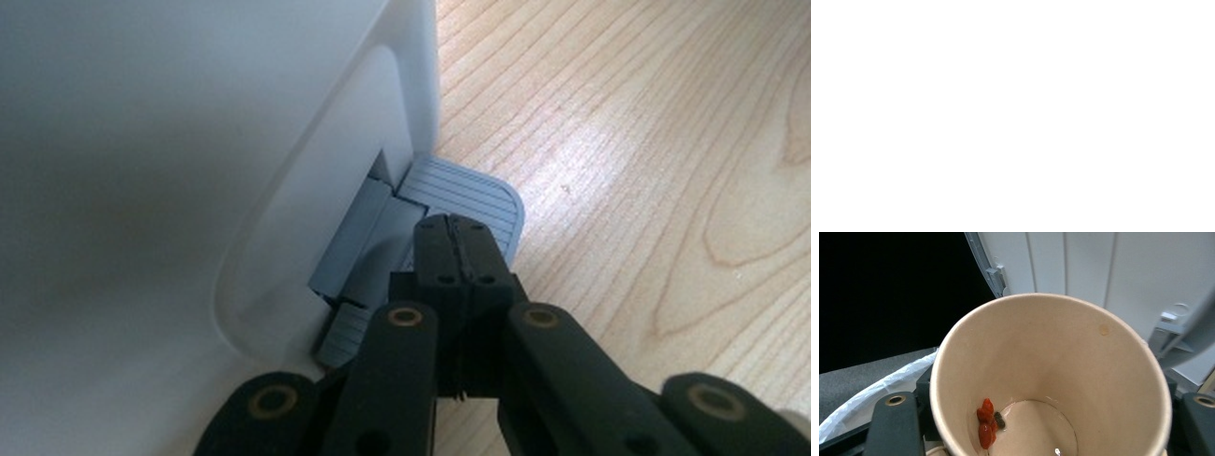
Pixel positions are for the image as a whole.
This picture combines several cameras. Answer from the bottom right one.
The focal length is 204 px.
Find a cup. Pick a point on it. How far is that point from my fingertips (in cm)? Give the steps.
Where the fingertips would meet: pixel (1032, 355), depth ≈ 11.2 cm
Cup: pixel (1081, 372), depth ≈ 11.2 cm
Forward = object depth − fingertip depth = 11.2 − 11.2 = 0.0 cm
Right of the fingertips ≈ 2.7 cm
Down from the fingertips ≈ 0.9 cm
Straight-line distance = √(forward² + right² + down²) = √(0.0² + 2.7² + 0.9²) = 2.8 cm
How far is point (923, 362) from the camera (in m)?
0.198
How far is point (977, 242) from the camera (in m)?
0.198
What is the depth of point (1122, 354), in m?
0.083
